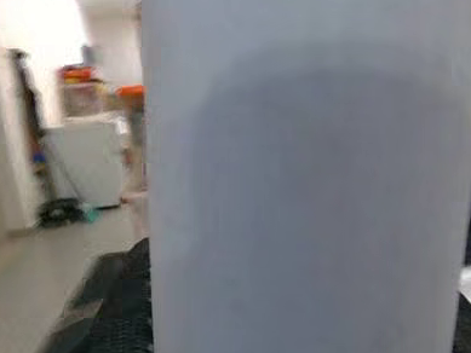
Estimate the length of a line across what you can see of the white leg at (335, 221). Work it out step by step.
Physical size ≈ 4.0 cm
Endpoints: (150, 221), (467, 221)
Size in the image = 467 − 150 = 317 px
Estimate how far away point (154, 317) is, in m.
0.060
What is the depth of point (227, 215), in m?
0.054
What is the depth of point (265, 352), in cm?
5.3
